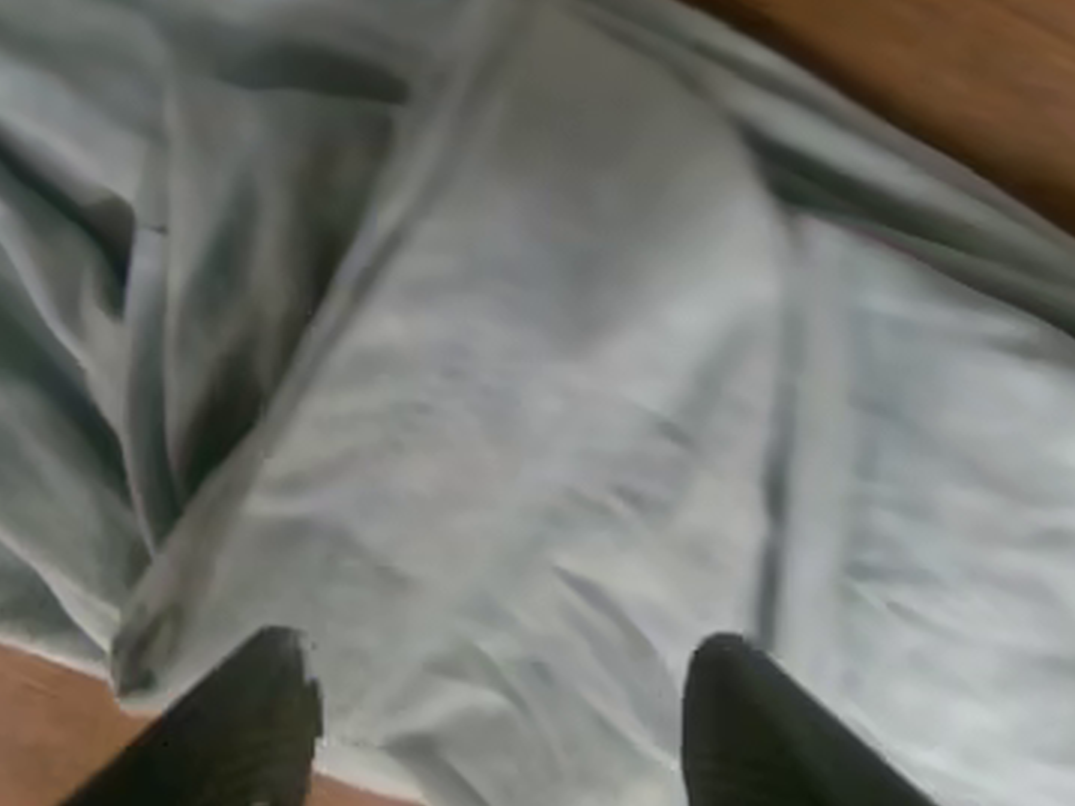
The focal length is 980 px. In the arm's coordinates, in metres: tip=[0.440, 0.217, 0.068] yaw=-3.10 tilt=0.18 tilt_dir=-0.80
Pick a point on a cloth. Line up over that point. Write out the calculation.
Cloth: pixel (214, 256)
Where the gripper would land: (546, 414)
Error right in the picture: about -0.052 m
Error up in the picture: about 0.026 m
Picture right, in the arm's axes = (cos(yaw), sin(yaw)) = (cos(-3.10), sin(-3.10)) = (-0.999, -0.042)
Picture up, in the arm's axes = (-sin(yaw), cos(yaw)) = (0.042, -0.999)
Move = error right * picture right + error up * picture up = -0.052 * (-0.999, -0.042) + 0.026 * (0.042, -0.999) = (0.053, -0.024) m
Goal = tip + move = (0.440, 0.217) + (0.053, -0.024) = (0.493, 0.193) m
Length of the move = sqrt(0.053^2 + (-0.024)^2) = 0.058 m
Already lined up (within 0.02 m)? 0.058 >= 0.02, so no
